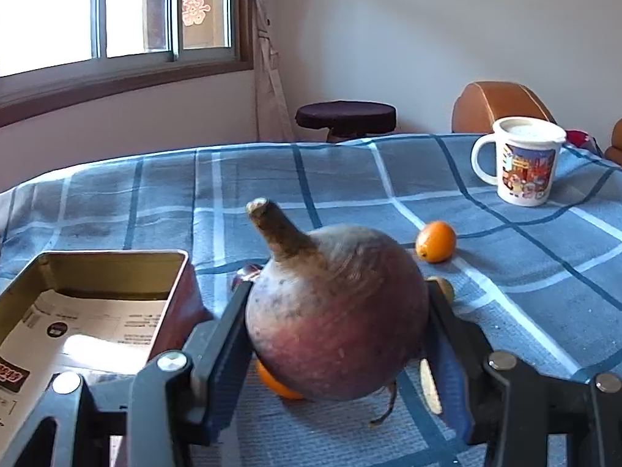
Q1. If a cursor that belongs on the picture mug sat on the large purple-red stemmed fruit at pixel (336, 306) instead, which way would it be off, right or left?
A1. left

Q2. To keep a tool well away from the picture mug, on which side of the large purple-red stemmed fruit at pixel (336, 306) should it wait, left or right in the image?
A2. left

Q3. When painting this scene from back to front, would the large purple-red stemmed fruit at pixel (336, 306) be painted after the picture mug?
A3. yes

Q4. If a grayscale depth render shows close things white and distant things black, which would be whiter, the large purple-red stemmed fruit at pixel (336, 306) or the picture mug?
A4. the large purple-red stemmed fruit

